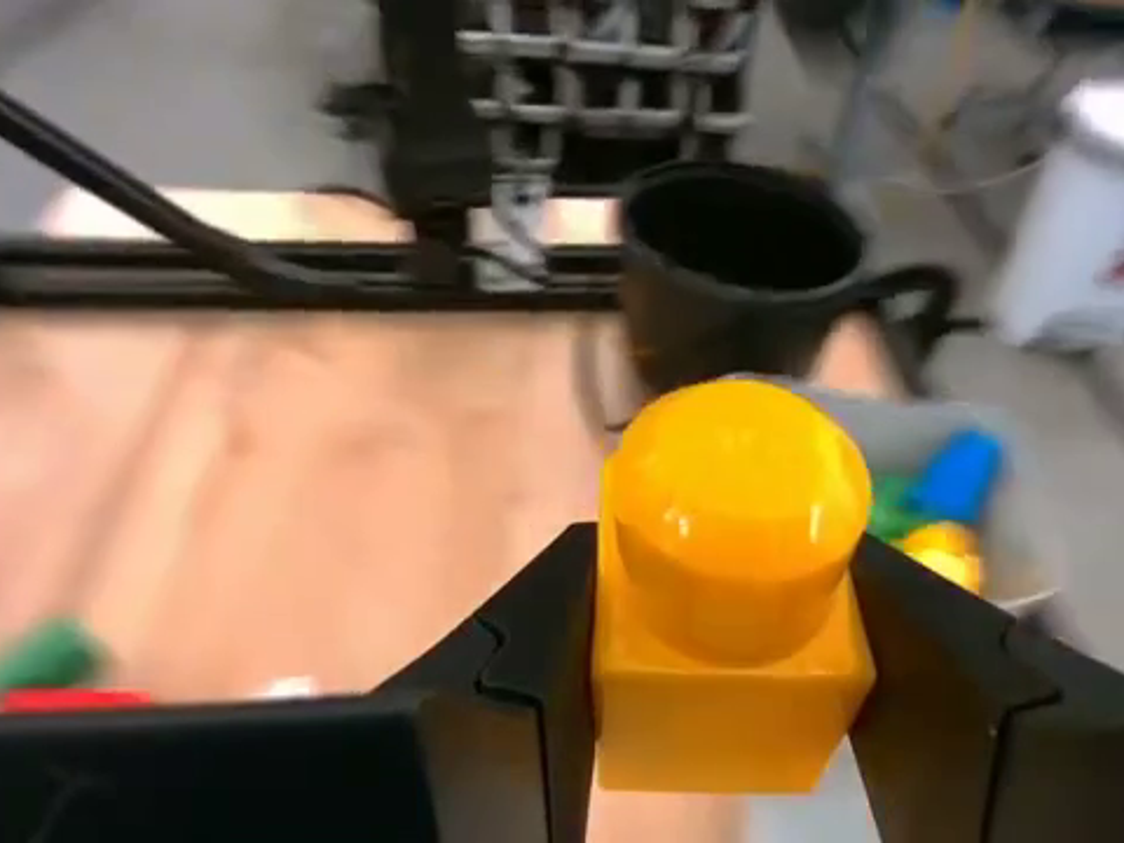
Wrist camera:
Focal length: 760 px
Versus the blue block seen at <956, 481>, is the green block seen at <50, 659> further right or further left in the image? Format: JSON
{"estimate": "left"}
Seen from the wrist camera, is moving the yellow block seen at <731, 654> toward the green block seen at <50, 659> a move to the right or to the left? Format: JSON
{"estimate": "left"}
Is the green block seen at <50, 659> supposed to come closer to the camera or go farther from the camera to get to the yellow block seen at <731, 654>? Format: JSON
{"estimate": "closer"}
